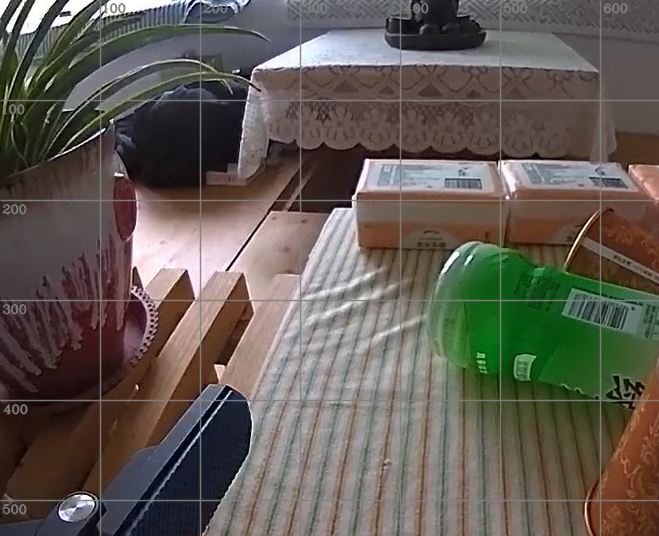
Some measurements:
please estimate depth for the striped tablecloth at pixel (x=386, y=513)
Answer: 8.6 inches
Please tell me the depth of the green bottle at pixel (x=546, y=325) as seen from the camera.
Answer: 9.3 inches
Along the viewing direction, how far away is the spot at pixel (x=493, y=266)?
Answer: 10.1 inches
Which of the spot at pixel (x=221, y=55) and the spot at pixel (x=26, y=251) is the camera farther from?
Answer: The spot at pixel (x=221, y=55)
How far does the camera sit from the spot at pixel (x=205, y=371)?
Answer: 14.4 inches
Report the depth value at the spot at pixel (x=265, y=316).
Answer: 15.0 inches
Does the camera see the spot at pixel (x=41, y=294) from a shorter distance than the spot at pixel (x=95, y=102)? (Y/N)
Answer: Y
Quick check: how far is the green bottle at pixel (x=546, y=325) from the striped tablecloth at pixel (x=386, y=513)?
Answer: 4.4 inches
